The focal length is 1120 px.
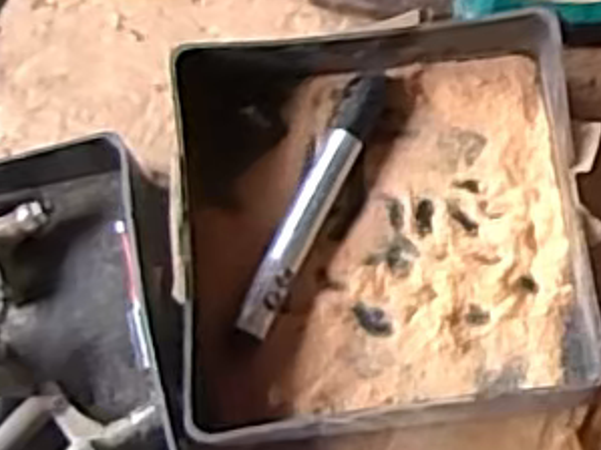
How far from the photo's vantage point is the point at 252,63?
19.61 inches

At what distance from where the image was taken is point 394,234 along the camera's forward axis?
1.609 ft

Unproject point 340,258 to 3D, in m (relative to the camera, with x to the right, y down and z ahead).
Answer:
(0.018, 0.015, 0.489)

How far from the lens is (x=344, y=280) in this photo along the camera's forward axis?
486mm

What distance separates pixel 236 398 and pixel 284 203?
0.091 metres

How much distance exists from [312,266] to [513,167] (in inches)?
3.94

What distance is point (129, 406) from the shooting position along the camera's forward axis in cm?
47.5

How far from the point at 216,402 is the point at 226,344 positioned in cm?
2.5

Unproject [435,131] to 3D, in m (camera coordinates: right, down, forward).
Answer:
(0.061, -0.042, 0.503)

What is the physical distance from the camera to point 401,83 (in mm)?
509

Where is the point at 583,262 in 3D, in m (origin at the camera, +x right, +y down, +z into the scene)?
(0.114, 0.015, 0.445)

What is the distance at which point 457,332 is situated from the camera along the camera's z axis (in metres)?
0.474

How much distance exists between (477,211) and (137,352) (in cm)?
16.0

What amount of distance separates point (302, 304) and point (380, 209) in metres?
0.055

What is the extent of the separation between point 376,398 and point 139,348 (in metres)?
0.103

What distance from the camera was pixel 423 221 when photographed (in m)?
0.491

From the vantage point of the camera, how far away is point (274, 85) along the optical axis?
0.506m

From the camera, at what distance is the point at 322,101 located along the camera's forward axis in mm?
507
